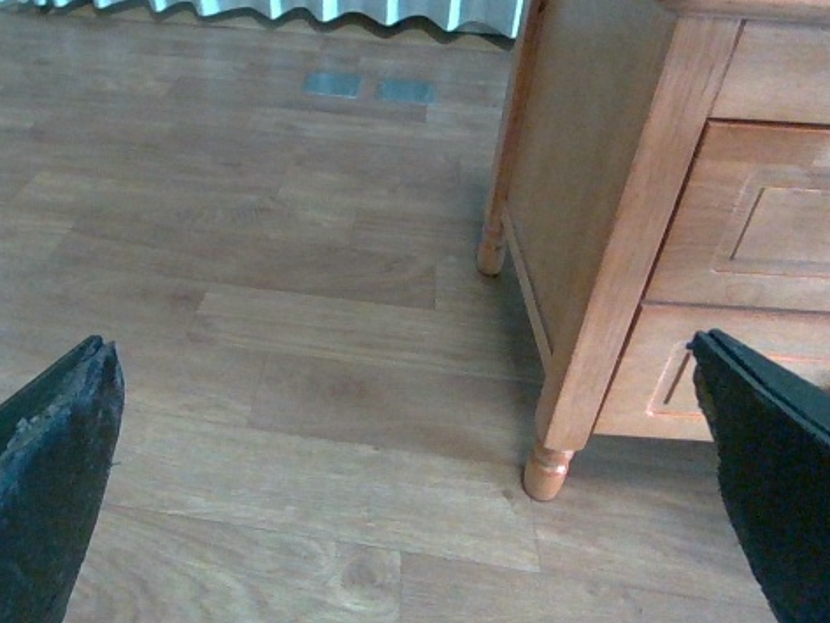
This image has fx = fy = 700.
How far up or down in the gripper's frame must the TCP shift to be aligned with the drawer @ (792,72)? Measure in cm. 6.2 down
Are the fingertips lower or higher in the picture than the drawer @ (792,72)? lower
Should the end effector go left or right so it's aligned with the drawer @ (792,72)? right
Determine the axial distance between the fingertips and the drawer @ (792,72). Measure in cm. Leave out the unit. 32.4
